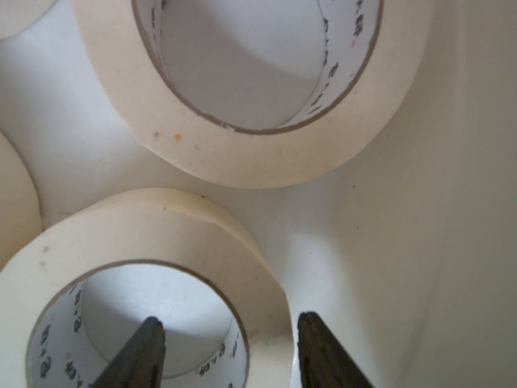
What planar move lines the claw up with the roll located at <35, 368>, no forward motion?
You'd go 7.0 centimeters to the left and 0.6 centimeters down.

